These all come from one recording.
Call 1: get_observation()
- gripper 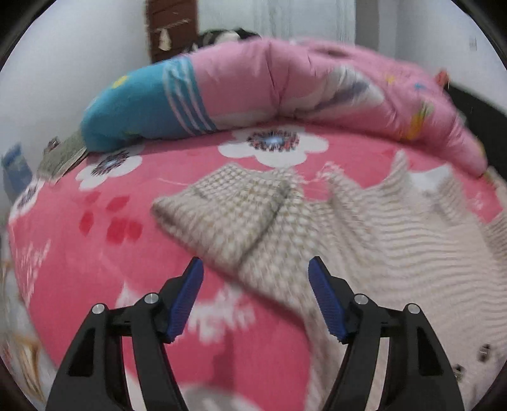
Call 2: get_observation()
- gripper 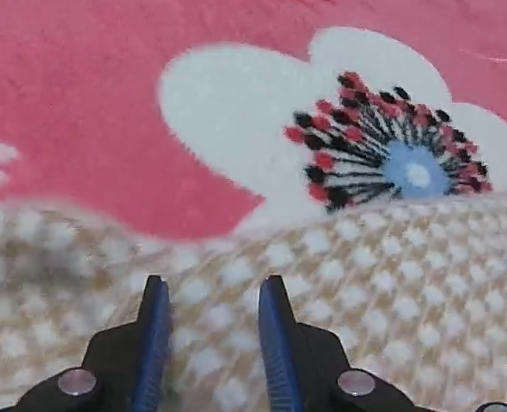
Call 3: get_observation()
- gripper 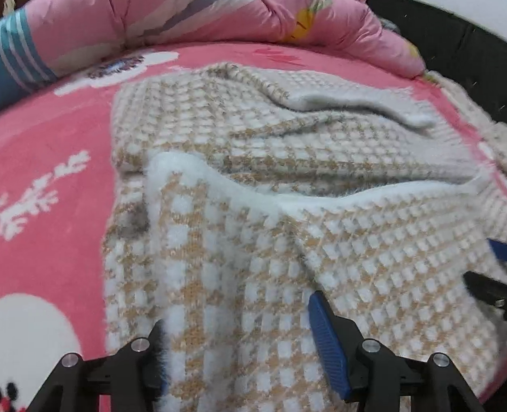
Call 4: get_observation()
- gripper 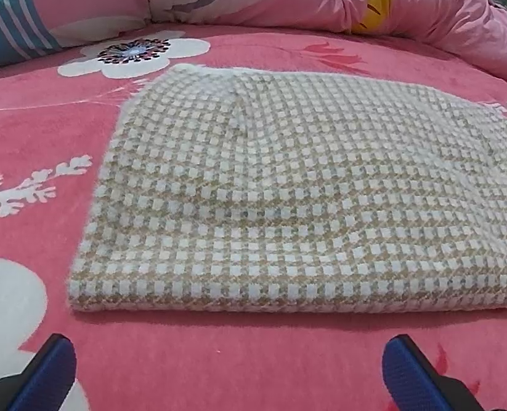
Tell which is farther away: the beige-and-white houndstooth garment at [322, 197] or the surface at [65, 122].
The surface at [65, 122]
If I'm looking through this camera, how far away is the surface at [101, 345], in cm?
19.9 cm
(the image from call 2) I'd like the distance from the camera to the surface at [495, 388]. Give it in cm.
13.6 cm
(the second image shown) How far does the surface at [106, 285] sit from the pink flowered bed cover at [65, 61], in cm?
11.6 cm
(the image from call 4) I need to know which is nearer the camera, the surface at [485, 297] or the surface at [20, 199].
The surface at [485, 297]
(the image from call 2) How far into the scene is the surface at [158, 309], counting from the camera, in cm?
10.5 cm
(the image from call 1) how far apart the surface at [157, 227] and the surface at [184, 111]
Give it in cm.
30.4 cm
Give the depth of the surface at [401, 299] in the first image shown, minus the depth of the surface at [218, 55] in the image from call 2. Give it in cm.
-10.1 cm
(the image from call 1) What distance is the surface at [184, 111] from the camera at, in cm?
39.2 cm
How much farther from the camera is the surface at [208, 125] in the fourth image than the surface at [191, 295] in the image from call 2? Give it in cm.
20.0 cm
